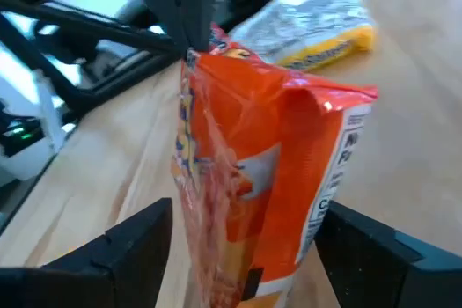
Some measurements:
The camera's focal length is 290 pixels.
### up or down in the cam view to aim at the yellow Maruchan packet seen at (x=302, y=33)
up

### Give me the range from the camera to the yellow Maruchan packet seen at (x=302, y=33).
22.7 cm

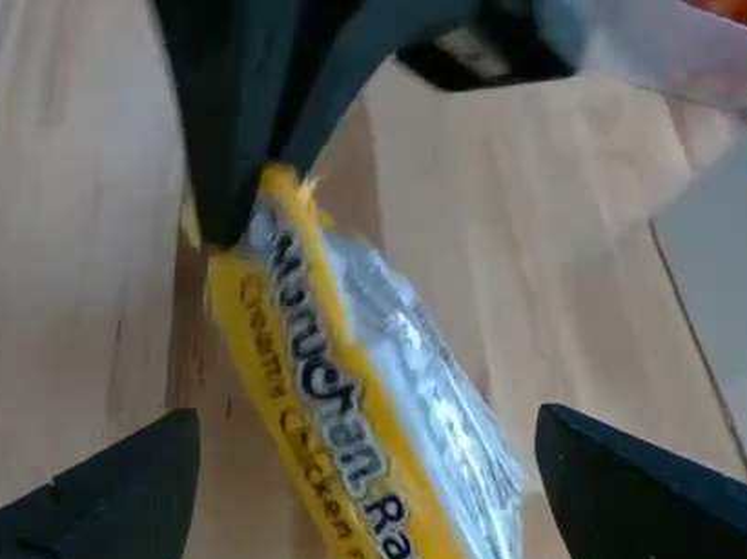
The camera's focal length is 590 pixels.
### up or down in the cam view to aim at the yellow Maruchan packet seen at (x=403, y=470)
down

### Give me the range from the camera to the yellow Maruchan packet seen at (x=403, y=470).
11.4 cm

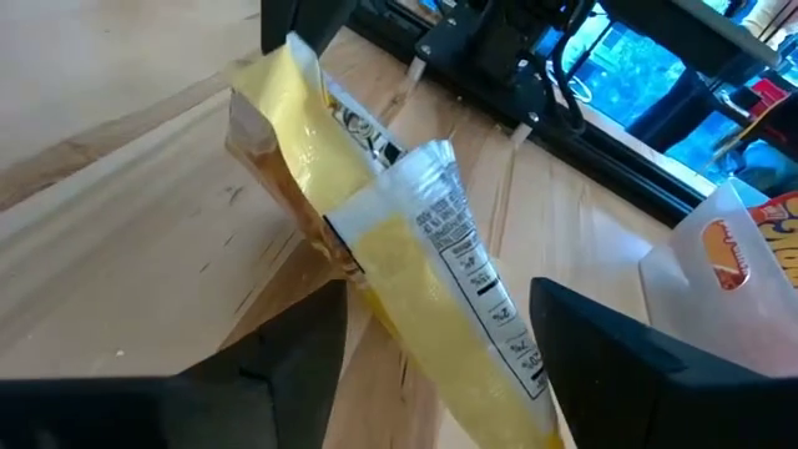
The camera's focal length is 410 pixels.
### up or down in the cam view to aim at the yellow Maruchan packet seen at (x=372, y=197)
up

### Give me the range from the camera to the yellow Maruchan packet seen at (x=372, y=197).
7.7 cm

